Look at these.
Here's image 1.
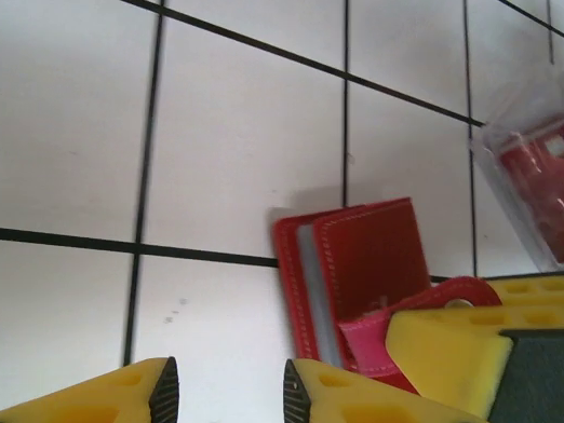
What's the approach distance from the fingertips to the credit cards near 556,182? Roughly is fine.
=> 16 cm
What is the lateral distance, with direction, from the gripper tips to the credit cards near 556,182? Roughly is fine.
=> Right 19 cm
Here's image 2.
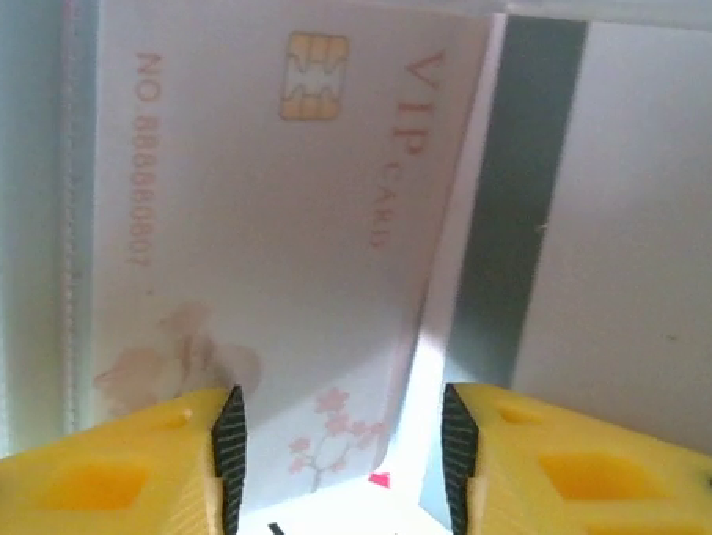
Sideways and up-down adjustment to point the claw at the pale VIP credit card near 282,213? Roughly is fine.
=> Left 1 cm and up 3 cm
